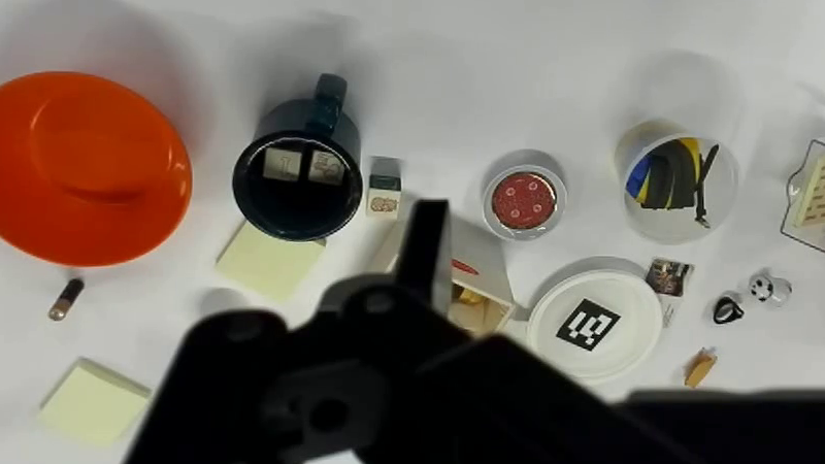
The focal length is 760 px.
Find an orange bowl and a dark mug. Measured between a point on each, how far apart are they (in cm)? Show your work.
Orange bowl: pixel (73, 163), depth ≈ 66.8 cm
Dark mug: pixel (298, 206), depth ≈ 66.4 cm
Offset in the image plane ≈ 20.3 cm
Depth offset = 66.8 − 66.4 = 0.4 cm
Straight-line distance = √(offset in the image plane² + depth offset²) = √(20.3² + 0.4²) = 20.3 cm
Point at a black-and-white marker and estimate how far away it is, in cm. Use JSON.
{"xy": [590, 325], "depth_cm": 83.7}
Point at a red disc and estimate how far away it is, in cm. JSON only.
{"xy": [523, 201], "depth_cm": 75.7}
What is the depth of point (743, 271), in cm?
84.4
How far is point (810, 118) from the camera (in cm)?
78.0
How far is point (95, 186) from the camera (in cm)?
67.7
